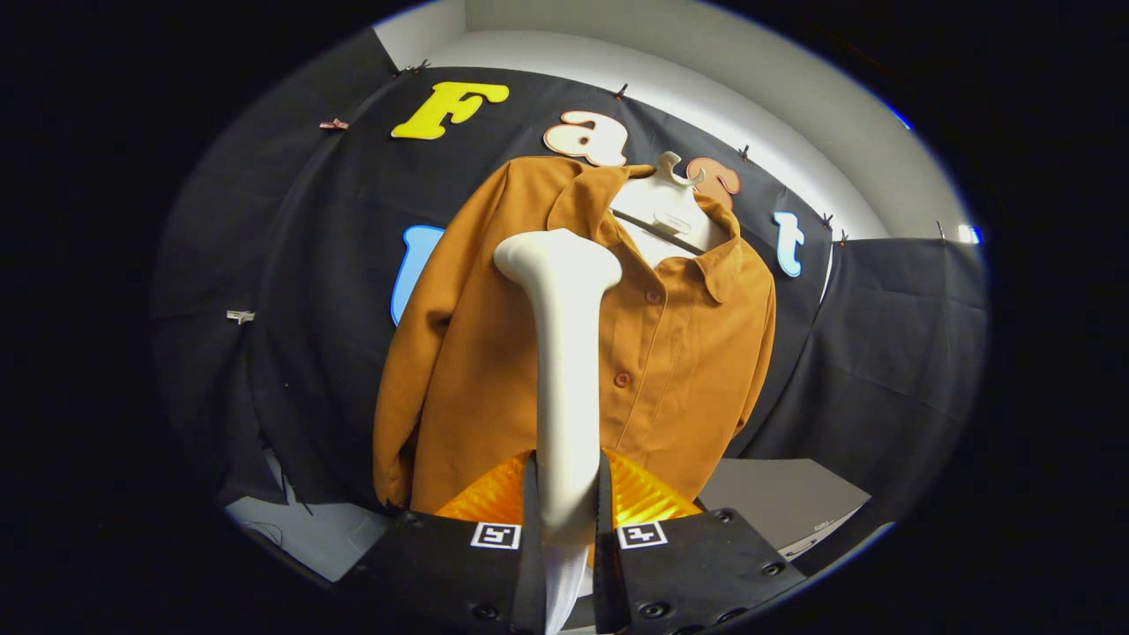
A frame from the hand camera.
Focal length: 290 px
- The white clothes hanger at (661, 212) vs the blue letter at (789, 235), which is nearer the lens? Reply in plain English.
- Comparing how far the white clothes hanger at (661, 212) and the blue letter at (789, 235) are from the camera, the nearer is the white clothes hanger.
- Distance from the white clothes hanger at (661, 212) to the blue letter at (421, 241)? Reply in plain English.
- Straight-line distance, the blue letter at (421, 241) to the white clothes hanger at (661, 212): 0.538 m.
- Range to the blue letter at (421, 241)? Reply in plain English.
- Looking through the camera, the blue letter at (421, 241) is about 0.579 m away.
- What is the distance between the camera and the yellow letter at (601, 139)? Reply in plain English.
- The z-distance from the camera to the yellow letter at (601, 139) is 0.648 m.
